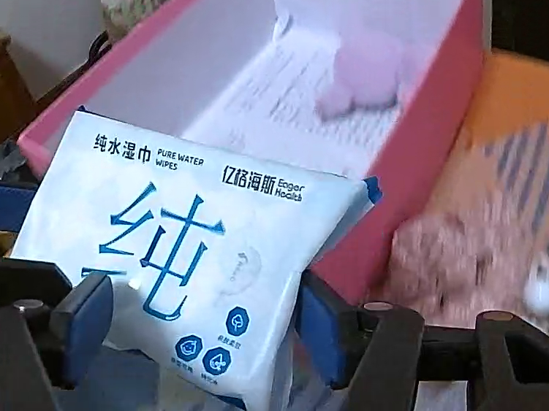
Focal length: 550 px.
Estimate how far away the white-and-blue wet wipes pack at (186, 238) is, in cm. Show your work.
True size ≈ 6.6 cm
Edge pixels: (140, 350), (223, 151)
Size in the image = √((223 − 140)² + (350 − 151)²) = 216 px
Depth = focal length × true size ÷ size in the image = 550 × 6.6 ÷ 216 = 16.8 cm
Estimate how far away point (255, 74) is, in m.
0.482
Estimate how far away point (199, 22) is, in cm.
42.7
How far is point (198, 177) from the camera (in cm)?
16.9
